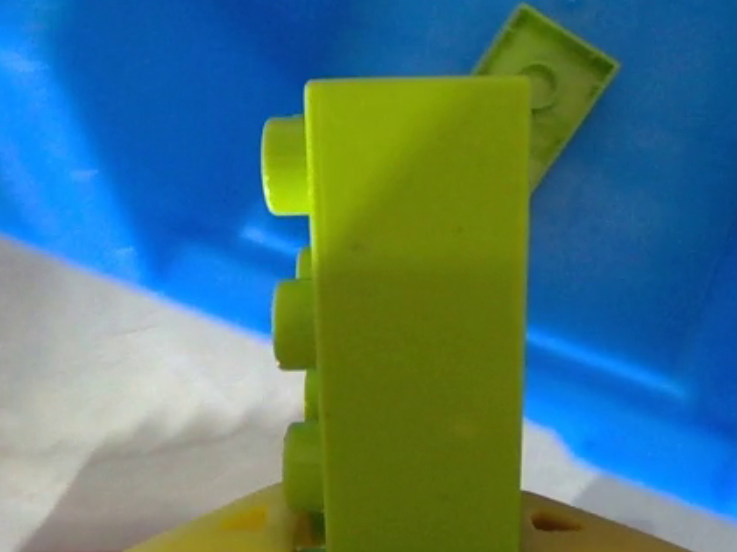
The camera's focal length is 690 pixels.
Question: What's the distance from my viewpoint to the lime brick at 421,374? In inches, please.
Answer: 2.5in

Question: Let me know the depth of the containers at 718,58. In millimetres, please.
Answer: 185mm

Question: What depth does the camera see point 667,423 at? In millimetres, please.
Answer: 136mm

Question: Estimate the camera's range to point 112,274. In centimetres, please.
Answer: 15.2cm

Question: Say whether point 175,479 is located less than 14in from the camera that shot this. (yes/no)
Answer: yes

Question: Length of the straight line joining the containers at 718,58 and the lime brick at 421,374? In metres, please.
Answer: 0.168m

